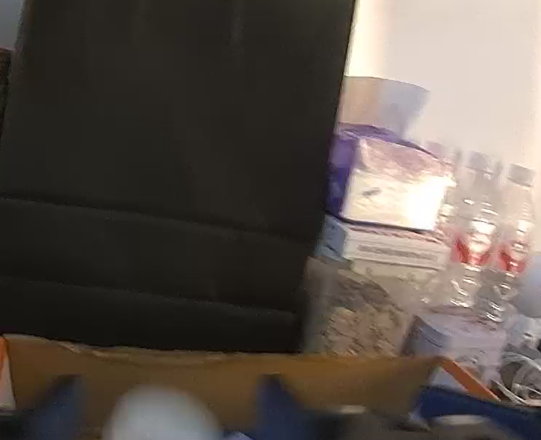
**Question:** distance from camera to the spot at pixel column 398, row 57? Report lengths in inches.
**Answer:** 22.0 inches

**Question:** distance from camera to the spot at pixel column 507, row 112? Report lengths in inches.
**Answer:** 24.2 inches

**Question:** distance from camera to the spot at pixel column 275, row 187? Report lengths in inches.
**Answer:** 16.9 inches

**Question:** distance from camera to the spot at pixel column 68, row 358? Report lengths in inches.
**Answer:** 12.0 inches

**Question:** distance from camera to the spot at pixel column 133, row 190? Report lengths in inches.
**Answer:** 16.0 inches

